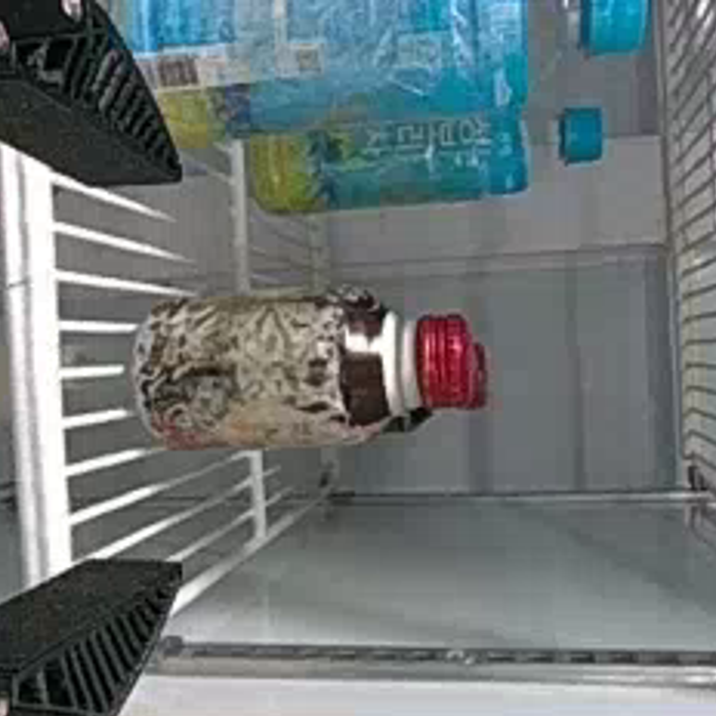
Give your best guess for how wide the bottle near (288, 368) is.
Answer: Around 0.059 m.
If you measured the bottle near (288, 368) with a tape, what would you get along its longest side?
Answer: Around 0.134 m.
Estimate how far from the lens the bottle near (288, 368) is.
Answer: Around 0.249 m.
